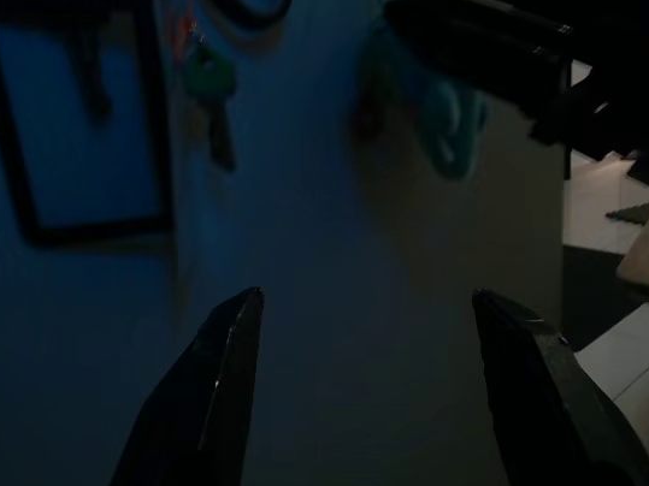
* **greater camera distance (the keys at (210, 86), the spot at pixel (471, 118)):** spot at pixel (471, 118)
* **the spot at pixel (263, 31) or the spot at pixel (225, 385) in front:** spot at pixel (225, 385)
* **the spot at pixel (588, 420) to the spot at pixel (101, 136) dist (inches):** 8.3
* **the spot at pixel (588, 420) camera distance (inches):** 2.6
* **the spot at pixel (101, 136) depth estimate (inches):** 8.4
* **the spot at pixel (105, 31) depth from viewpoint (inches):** 8.0
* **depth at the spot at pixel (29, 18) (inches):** 7.5
